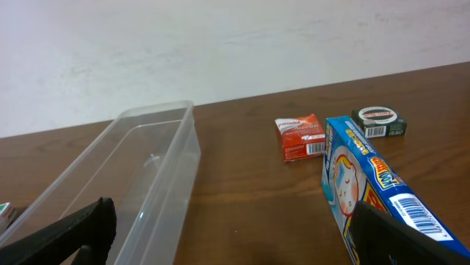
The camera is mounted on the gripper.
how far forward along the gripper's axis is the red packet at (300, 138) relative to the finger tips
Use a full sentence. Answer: Counting only the direction the gripper points, the red packet at (300, 138) is ahead of the jaw tips by 10.0 inches.
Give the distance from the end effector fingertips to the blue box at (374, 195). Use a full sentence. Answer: The distance separating the blue box at (374, 195) from the fingertips is 5.4 inches.
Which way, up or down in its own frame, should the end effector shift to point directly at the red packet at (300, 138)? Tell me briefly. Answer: You'd move down.
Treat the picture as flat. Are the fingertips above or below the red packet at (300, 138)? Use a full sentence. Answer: In the picture, the fingertips are below the red packet at (300, 138).
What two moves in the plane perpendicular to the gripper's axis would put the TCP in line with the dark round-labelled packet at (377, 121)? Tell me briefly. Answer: Move the gripper 8.9 inches right and 2.8 inches down.
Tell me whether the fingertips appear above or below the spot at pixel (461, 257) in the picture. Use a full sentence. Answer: The fingertips appear above the spot at pixel (461, 257) in the picture.
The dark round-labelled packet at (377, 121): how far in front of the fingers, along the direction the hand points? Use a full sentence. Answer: Depth-wise, along the approach, the dark round-labelled packet at (377, 121) lies in front of the fingers by 11.0 inches.
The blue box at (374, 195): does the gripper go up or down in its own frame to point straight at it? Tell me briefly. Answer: Move down.
